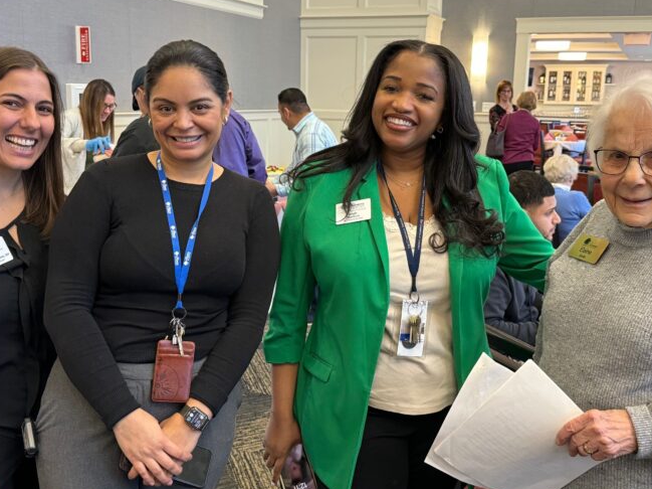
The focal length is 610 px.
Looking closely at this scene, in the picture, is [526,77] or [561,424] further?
[526,77]

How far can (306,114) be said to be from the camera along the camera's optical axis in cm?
512

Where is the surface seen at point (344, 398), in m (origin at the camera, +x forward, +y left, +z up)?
(1.33, -0.04, -0.34)

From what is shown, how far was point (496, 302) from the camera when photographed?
2294mm

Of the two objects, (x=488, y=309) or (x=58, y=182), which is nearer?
(x=58, y=182)

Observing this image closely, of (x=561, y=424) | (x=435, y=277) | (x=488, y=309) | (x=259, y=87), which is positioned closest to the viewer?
(x=561, y=424)

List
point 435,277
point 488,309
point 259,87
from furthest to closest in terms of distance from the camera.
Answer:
point 259,87 → point 488,309 → point 435,277

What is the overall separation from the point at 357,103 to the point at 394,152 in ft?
0.49

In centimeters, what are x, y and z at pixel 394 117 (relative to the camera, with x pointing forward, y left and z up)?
(135, -15, 29)

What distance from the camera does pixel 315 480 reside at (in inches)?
56.8

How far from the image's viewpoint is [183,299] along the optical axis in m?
1.28

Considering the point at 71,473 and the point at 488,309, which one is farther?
the point at 488,309

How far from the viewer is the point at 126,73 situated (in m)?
6.66

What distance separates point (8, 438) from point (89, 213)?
52cm

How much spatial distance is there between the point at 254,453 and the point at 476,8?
8.66 meters

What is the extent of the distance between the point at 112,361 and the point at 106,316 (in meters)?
0.10

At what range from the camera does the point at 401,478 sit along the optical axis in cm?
138

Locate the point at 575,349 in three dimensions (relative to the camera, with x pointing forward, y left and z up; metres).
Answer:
(1.20, -0.49, -0.21)

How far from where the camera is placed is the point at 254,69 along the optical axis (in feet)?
29.4

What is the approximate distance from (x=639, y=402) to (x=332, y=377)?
608 millimetres

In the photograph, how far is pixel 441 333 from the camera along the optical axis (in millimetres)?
1361

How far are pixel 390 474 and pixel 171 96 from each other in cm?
95

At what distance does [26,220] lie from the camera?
1369 mm
